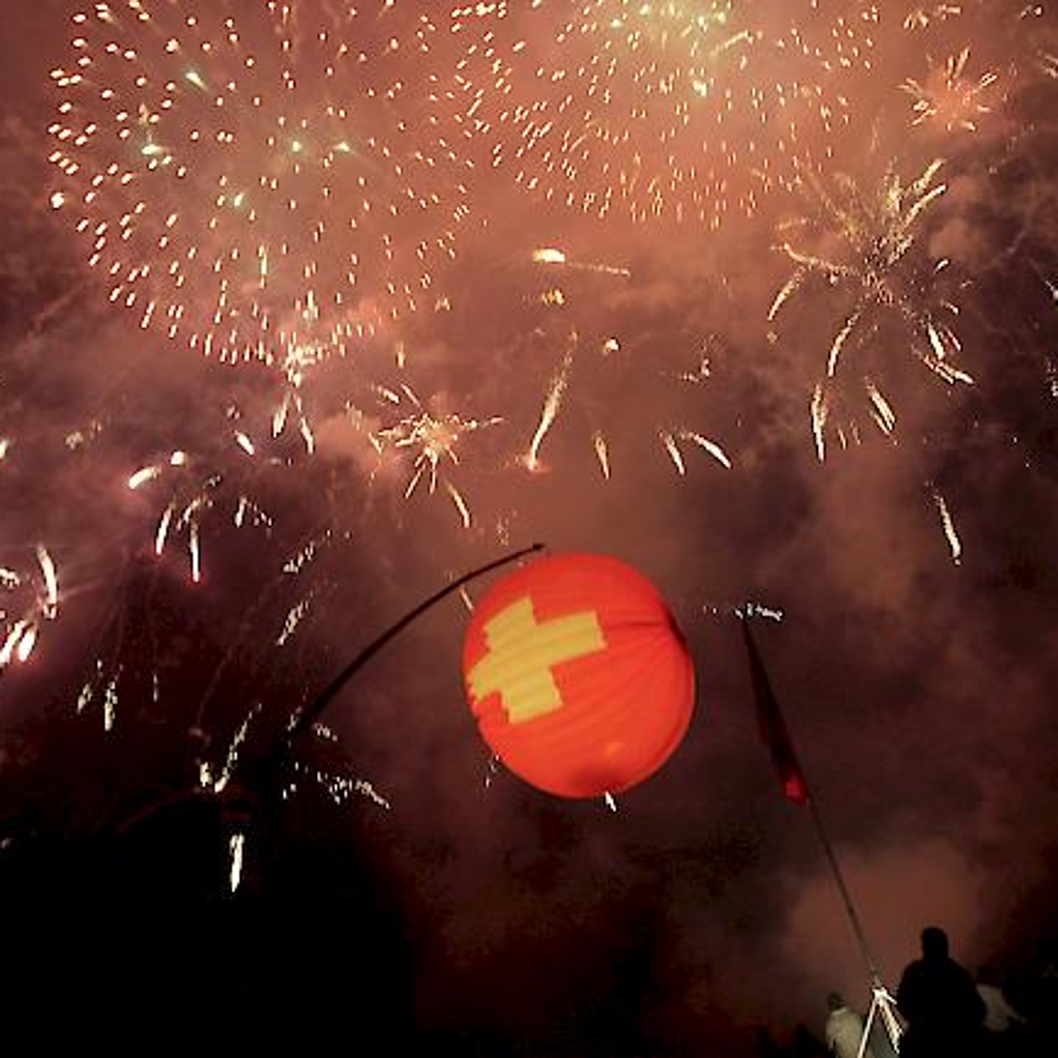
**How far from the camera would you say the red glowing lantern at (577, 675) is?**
1.180 meters.

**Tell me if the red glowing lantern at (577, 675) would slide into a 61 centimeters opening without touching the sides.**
Yes.

